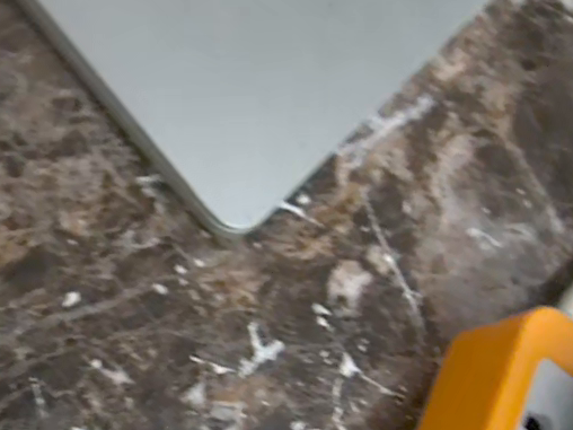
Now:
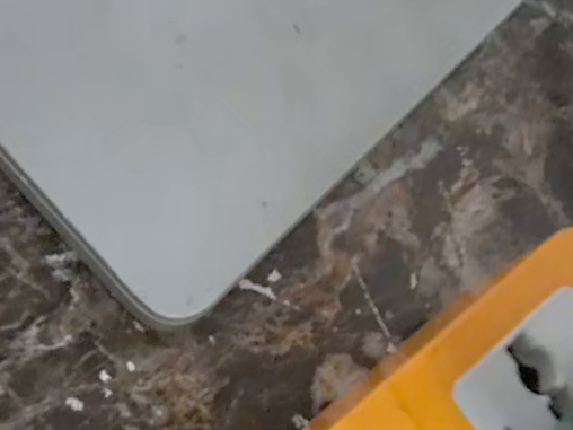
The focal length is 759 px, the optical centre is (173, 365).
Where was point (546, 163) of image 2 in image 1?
[514, 118]
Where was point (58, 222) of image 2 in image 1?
[149, 153]
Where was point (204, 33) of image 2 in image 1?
[261, 7]
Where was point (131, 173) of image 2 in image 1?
[206, 117]
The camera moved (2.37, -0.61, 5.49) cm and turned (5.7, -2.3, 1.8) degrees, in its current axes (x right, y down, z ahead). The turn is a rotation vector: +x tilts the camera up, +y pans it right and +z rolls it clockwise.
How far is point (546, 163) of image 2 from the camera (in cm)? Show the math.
Same point in image 1: (514, 118)
Lens distortion: small, but non-square pixels can throw off triangulation
Depth ≈ 19.6 cm
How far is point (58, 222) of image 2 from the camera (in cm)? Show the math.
Same point in image 1: (149, 153)
Lens distortion: small, but non-square pixels can throw off triangulation
Depth ≈ 14.7 cm
